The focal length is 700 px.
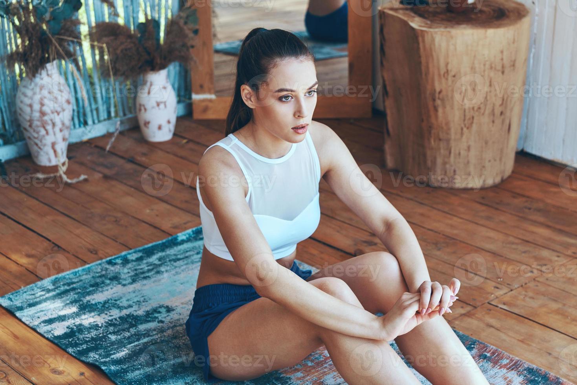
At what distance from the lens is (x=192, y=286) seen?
2.25 meters

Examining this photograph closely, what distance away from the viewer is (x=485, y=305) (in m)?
2.13

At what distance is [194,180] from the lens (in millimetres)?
3152

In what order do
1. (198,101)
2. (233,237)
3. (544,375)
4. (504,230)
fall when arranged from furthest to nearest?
(198,101) > (504,230) > (544,375) > (233,237)

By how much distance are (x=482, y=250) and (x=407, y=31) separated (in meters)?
0.94

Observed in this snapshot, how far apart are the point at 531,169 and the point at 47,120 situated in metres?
2.22

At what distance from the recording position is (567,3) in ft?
9.60

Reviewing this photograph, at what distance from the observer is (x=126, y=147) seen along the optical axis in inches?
140

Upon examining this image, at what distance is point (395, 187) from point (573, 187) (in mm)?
759

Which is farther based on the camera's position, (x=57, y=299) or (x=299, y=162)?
(x=57, y=299)

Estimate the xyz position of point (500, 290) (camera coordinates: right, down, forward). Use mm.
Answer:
(675, 312, 2215)

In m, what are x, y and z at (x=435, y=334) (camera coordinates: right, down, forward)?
(0.33, 0.31, 1.55)

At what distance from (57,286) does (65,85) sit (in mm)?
1276

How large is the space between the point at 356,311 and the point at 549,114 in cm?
207

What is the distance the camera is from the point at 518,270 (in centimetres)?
233

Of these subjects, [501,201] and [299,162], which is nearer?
[299,162]

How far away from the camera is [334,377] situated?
1.79 meters

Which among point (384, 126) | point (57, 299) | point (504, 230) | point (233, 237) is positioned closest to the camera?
point (233, 237)

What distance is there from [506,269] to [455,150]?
717 mm

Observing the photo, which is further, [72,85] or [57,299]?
[72,85]

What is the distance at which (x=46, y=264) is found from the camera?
95.3 inches

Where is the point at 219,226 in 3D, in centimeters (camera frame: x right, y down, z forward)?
(-15, 8, 155)

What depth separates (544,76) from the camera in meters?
3.11
